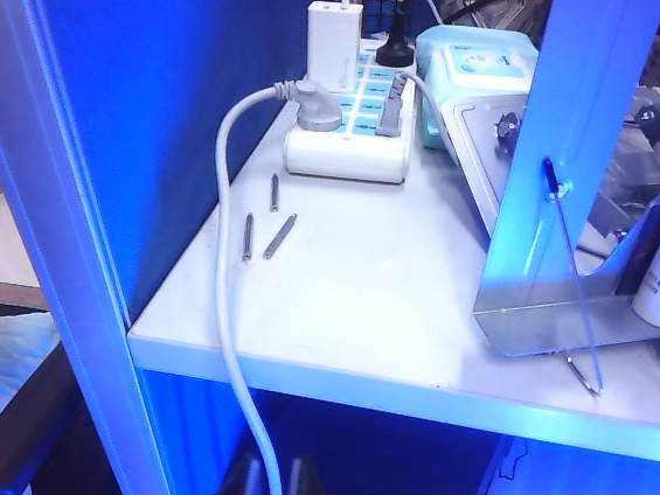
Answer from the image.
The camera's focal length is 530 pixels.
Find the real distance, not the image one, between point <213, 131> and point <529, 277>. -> About 9.1 in
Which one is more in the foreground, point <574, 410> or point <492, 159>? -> Point <574, 410>
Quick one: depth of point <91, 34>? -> About 9.1 in
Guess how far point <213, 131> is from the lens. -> About 14.7 in
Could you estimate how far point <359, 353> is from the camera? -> About 10.8 in
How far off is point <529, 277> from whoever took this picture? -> About 10.9 in
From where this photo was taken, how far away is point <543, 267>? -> About 10.8 in
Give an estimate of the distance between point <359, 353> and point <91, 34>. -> About 7.6 in
